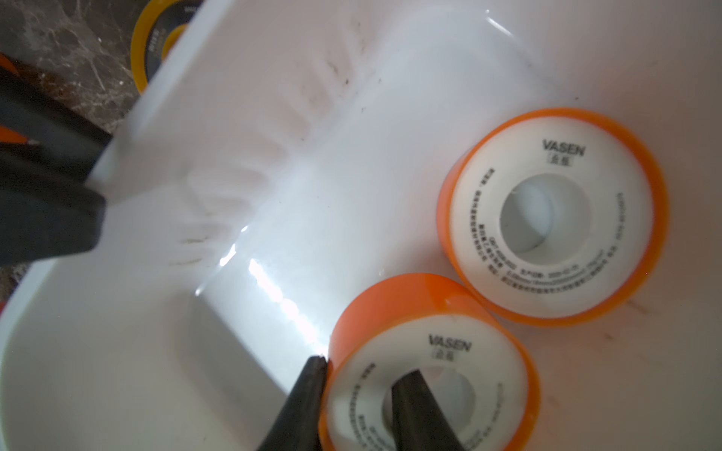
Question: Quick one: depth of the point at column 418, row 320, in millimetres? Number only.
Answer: 73

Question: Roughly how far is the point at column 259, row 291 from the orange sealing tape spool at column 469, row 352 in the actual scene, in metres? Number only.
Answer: 0.103

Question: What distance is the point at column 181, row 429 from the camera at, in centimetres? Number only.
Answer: 12.4

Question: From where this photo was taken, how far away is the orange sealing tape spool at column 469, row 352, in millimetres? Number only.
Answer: 76

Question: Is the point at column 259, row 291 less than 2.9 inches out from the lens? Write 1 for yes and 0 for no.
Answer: 0

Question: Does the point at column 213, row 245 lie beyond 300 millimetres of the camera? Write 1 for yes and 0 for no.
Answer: 0

